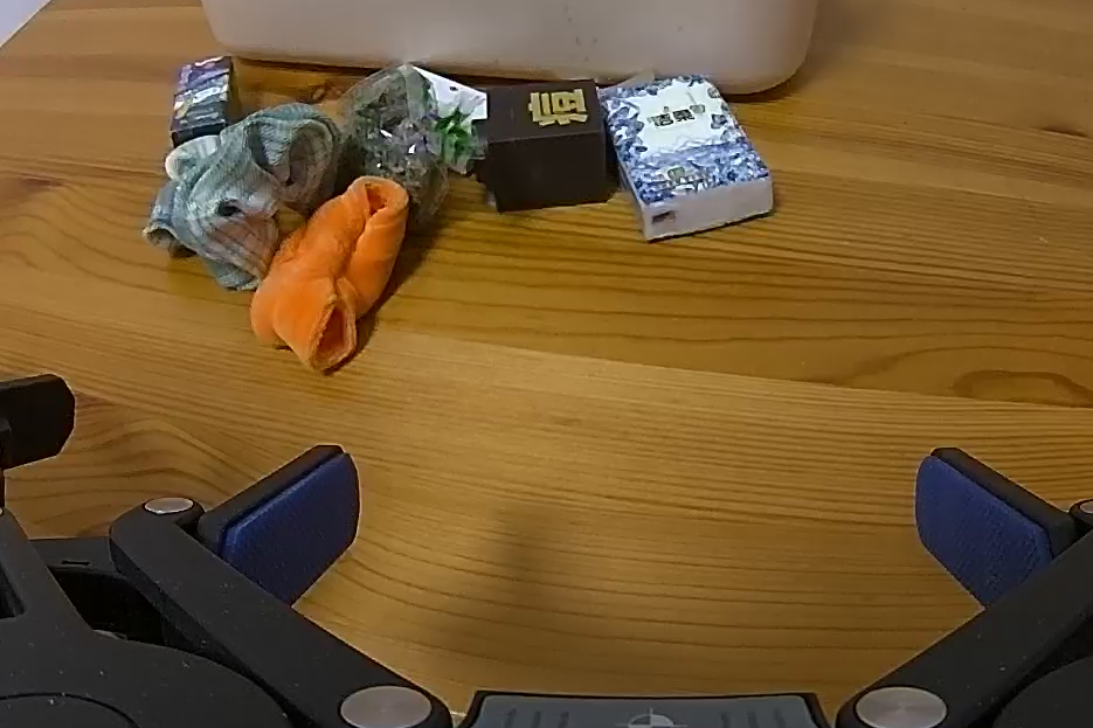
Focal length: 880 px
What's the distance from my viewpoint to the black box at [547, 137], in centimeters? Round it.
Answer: The depth is 29cm.
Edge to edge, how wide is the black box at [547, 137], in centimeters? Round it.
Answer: My estimate is 4cm.
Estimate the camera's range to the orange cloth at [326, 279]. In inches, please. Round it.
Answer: Roughly 10in.
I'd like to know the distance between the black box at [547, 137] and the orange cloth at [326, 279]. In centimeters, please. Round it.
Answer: Around 9cm, point to point.
